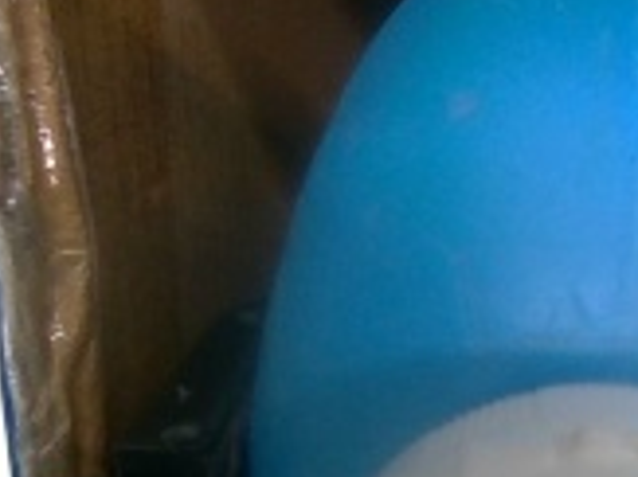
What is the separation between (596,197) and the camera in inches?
2.41

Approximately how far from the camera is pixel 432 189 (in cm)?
6.6

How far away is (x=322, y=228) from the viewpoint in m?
0.07

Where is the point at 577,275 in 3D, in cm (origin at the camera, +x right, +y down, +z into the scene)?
(1.9, 0.3, 6.0)

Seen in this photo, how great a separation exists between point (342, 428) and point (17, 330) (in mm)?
25

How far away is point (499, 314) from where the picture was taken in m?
0.06

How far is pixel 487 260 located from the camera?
63 millimetres

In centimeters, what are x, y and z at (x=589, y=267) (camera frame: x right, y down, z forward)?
(2.0, 0.2, 6.0)

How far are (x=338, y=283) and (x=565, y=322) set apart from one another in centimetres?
1.9

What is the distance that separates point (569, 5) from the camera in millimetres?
68

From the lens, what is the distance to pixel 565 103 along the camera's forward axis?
0.06 metres

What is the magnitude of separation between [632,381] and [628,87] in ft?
0.07

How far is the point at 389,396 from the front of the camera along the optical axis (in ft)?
0.21

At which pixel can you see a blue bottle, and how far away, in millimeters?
(616, 201), 61 millimeters
